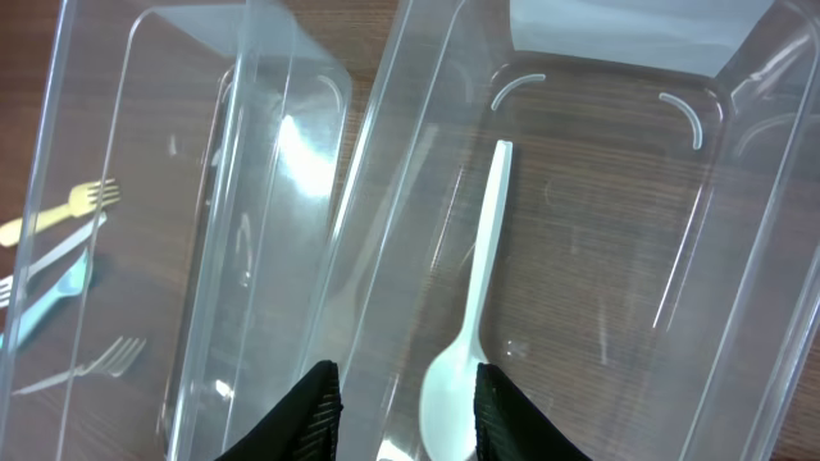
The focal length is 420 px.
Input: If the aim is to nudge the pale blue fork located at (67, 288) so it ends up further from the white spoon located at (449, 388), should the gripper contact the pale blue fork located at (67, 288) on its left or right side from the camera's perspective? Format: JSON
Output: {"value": "right"}
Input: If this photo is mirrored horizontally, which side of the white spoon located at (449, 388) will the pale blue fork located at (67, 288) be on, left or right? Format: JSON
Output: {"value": "right"}
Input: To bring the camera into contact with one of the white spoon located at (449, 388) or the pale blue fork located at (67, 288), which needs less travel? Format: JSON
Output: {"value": "the white spoon"}
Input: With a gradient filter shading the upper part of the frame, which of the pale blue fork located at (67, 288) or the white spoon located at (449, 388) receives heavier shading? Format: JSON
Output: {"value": "the pale blue fork"}
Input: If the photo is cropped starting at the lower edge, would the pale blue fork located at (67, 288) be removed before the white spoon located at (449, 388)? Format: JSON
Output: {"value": "no"}
